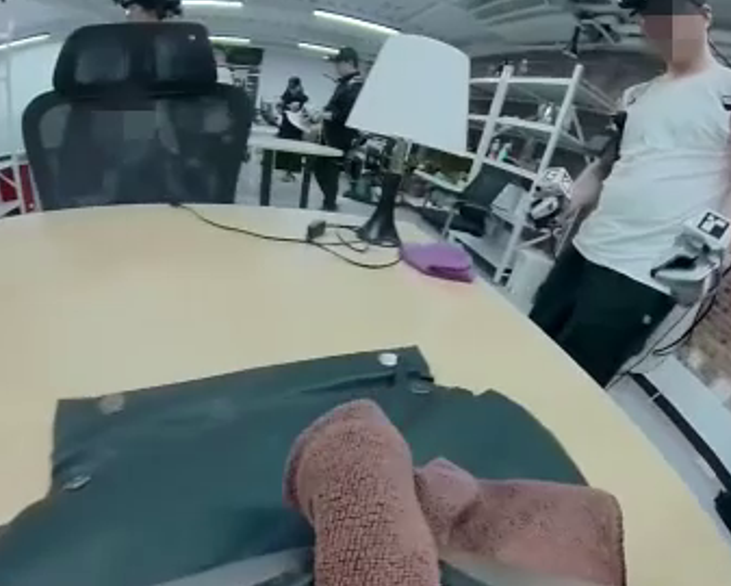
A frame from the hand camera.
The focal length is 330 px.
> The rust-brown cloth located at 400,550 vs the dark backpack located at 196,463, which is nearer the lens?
The rust-brown cloth.
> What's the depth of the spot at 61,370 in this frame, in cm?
22.3cm.
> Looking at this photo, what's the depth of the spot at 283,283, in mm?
436mm.
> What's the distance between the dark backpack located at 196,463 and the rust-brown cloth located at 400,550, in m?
0.156m.
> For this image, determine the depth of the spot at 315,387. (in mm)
248mm.
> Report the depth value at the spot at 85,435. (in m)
0.165m.
